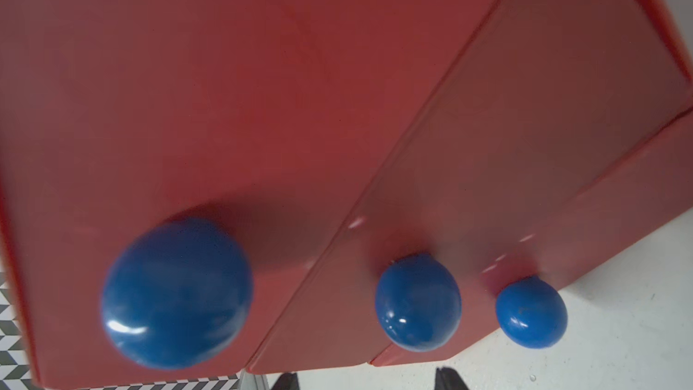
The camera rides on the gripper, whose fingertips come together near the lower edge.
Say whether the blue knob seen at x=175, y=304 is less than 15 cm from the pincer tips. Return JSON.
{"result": true}
